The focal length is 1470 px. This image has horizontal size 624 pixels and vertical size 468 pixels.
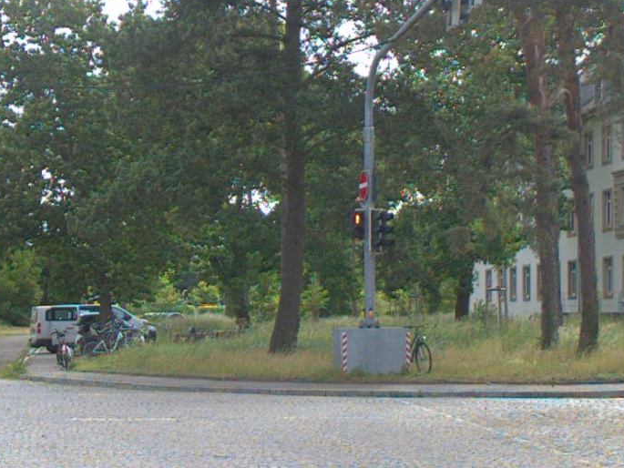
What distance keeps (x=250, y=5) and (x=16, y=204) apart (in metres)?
15.2

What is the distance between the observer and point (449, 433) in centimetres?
1868

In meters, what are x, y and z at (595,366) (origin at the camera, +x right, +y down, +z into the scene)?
(5.76, 2.59, 30.89)

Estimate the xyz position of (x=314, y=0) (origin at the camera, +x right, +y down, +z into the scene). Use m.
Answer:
(0.05, -5.86, 39.46)

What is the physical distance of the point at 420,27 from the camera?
30.9 m

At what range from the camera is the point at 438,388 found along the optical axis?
2884cm

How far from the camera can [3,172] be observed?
49.7m

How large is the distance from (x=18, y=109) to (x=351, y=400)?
112ft

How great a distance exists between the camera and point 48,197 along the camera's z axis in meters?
49.6

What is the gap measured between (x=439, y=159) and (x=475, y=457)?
81.6ft

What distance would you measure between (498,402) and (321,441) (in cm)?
740

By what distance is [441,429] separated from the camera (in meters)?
19.3

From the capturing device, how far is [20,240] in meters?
49.2

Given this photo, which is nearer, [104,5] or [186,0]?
[186,0]

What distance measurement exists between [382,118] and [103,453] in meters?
19.3

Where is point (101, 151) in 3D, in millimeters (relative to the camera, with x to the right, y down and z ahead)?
(-6935, -2599, 48281)

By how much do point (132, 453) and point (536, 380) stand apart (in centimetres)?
1575

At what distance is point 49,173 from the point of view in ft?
159

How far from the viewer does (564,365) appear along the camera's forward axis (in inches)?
1235
